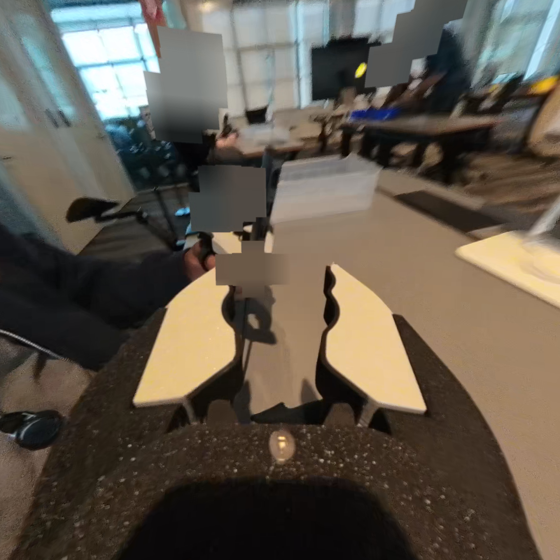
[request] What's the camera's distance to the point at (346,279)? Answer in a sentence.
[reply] In camera coordinates, the point at (346,279) has a depth of 4.5 in.
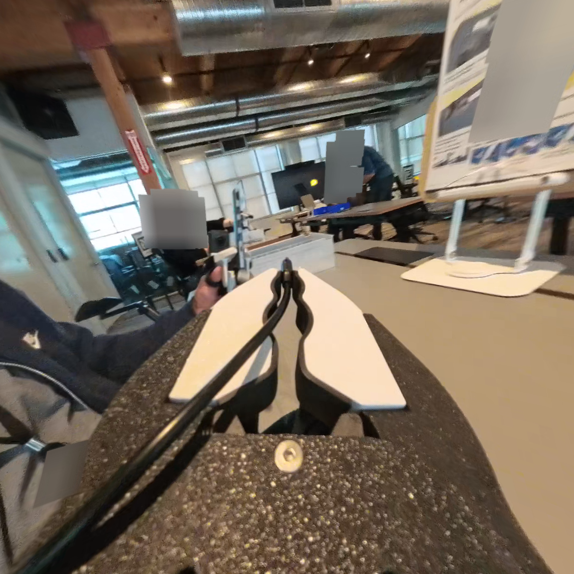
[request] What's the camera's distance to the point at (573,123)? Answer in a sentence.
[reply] In camera coordinates, the point at (573,123) has a depth of 13.6 in.
